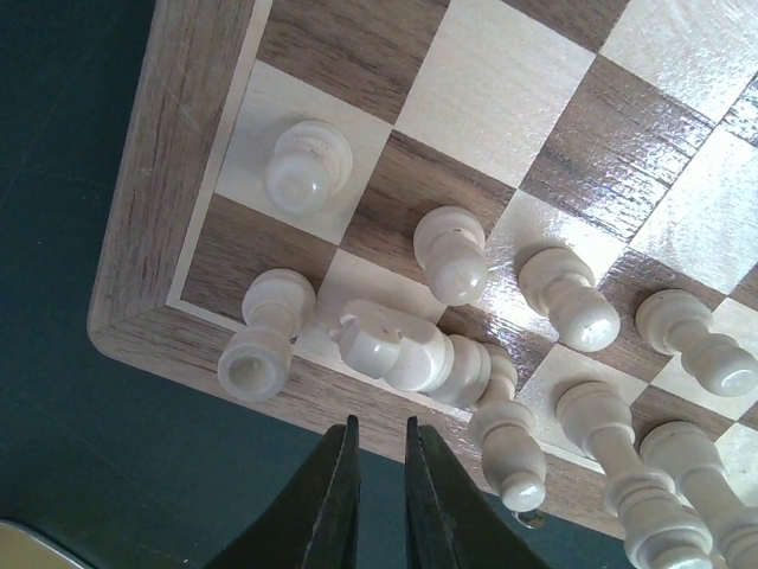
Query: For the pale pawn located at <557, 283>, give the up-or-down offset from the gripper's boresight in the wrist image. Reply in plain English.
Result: 2.9 cm up.
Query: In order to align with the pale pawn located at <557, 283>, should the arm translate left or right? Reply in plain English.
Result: That's right.
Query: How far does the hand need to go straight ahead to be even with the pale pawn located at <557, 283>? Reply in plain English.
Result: The pale pawn located at <557, 283> is 1.9 cm ahead.
